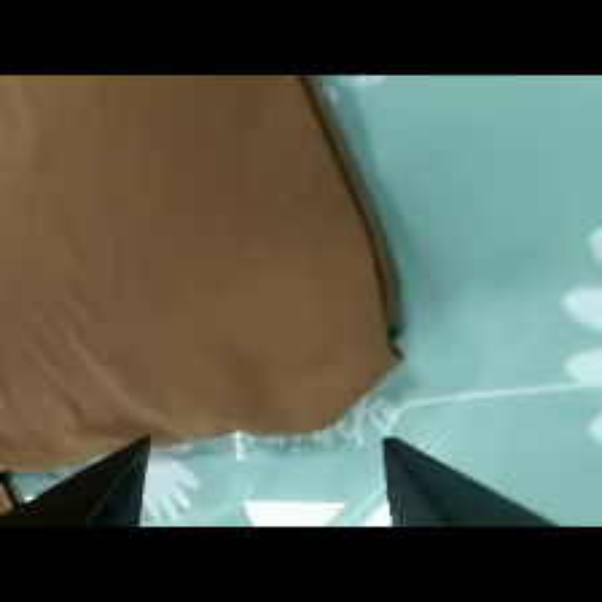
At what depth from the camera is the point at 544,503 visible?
22.4 centimetres

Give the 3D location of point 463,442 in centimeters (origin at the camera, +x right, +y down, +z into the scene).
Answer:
(7.6, 4.1, 23.3)

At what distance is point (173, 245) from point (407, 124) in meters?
0.124

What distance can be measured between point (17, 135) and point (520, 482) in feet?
0.964

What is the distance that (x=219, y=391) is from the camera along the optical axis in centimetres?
30.2

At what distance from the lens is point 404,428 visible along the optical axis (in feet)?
0.817

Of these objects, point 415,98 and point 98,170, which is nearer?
point 415,98

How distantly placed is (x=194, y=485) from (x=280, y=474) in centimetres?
6.9

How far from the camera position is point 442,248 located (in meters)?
0.213

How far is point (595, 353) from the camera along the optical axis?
0.195m

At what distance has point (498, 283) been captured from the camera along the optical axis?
0.674ft

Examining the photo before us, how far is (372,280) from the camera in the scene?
231mm

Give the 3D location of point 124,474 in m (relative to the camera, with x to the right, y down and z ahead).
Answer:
(-0.037, 0.038, 0.166)

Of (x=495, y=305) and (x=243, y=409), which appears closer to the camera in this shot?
(x=495, y=305)

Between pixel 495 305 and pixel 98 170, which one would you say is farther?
pixel 98 170

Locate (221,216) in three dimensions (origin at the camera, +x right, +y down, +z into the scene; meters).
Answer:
(-0.017, -0.051, 0.263)

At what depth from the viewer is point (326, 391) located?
0.861 ft

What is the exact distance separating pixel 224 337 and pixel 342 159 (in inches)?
4.05

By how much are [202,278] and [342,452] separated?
10.1 cm

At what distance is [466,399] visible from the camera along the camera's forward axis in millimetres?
228

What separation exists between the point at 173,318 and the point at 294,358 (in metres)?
0.072
